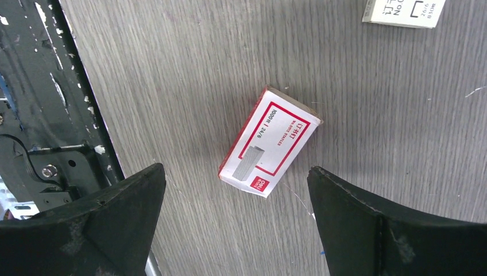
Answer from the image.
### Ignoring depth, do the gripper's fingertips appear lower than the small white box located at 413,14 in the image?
yes

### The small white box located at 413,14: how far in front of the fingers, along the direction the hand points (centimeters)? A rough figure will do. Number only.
4

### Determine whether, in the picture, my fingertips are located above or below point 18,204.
above

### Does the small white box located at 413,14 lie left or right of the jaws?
right

